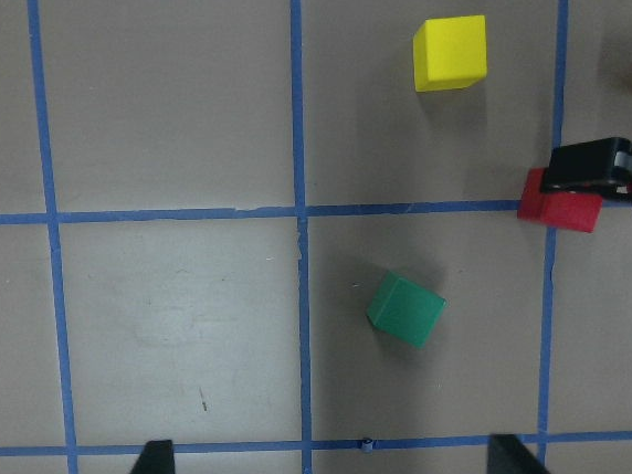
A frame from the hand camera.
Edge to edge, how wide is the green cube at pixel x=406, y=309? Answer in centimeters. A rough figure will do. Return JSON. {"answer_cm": 6}
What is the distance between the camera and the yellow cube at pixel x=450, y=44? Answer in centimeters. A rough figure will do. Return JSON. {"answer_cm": 42}
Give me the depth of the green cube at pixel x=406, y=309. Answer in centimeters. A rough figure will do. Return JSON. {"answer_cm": 45}
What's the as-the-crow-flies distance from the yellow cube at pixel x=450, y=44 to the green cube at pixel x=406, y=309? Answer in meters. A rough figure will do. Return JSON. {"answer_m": 0.23}
